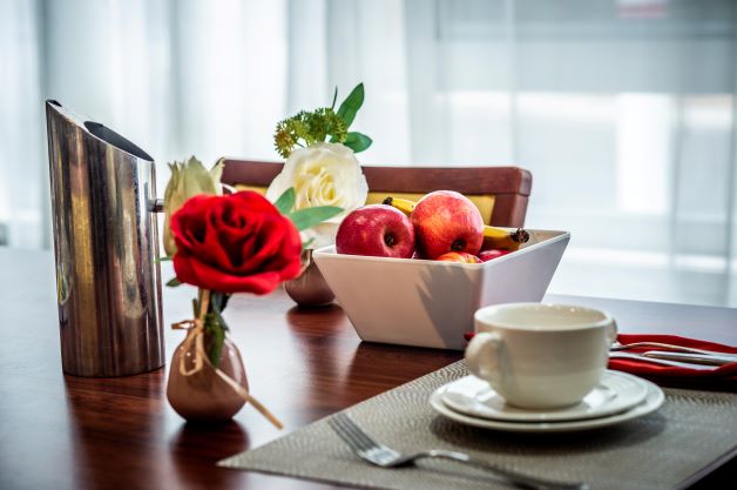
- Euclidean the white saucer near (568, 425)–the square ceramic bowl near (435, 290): 1 ft.
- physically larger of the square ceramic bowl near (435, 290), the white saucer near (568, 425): The square ceramic bowl.
